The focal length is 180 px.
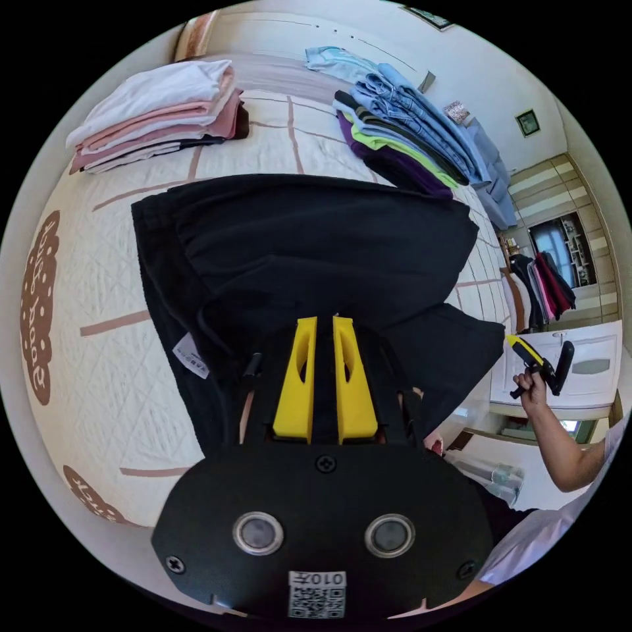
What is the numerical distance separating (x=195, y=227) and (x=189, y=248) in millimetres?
28

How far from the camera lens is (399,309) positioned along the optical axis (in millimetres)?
263

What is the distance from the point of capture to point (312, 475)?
0.043 meters

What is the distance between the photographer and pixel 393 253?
0.287m

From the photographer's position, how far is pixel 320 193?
0.242 meters

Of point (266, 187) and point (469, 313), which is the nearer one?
point (266, 187)

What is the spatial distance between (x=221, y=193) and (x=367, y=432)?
0.874 feet

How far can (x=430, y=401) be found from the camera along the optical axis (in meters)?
0.298

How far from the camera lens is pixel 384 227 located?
284mm

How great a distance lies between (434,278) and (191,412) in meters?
0.444

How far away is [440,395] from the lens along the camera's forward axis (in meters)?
0.311

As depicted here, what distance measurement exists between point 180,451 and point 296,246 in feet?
0.946

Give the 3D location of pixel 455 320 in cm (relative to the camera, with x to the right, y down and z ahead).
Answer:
(29.6, -0.3, 33.5)

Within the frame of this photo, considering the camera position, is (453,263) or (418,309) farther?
(453,263)

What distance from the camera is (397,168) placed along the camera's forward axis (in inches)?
12.57

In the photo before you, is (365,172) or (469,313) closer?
(365,172)

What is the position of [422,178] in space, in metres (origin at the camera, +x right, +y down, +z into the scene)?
(0.269, -0.372, 0.346)

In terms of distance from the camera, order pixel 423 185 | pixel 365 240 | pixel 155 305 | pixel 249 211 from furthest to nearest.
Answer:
pixel 423 185
pixel 365 240
pixel 249 211
pixel 155 305

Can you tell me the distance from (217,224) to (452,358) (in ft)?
1.543

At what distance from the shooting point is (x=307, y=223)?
22.5 cm

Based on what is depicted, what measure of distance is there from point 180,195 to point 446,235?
0.558 m

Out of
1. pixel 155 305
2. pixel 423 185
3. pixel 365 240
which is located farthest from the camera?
pixel 423 185

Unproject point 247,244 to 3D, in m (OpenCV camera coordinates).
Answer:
(-0.084, -0.091, 0.196)
